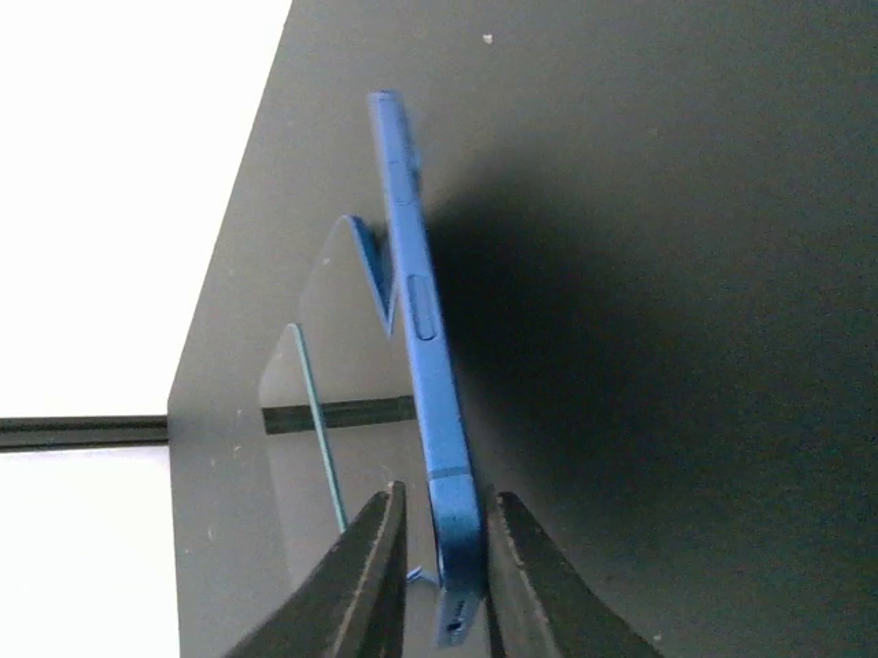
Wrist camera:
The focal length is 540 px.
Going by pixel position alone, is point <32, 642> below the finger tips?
yes

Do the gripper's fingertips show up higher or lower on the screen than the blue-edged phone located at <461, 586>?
higher

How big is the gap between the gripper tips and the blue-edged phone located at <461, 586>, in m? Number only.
0.012

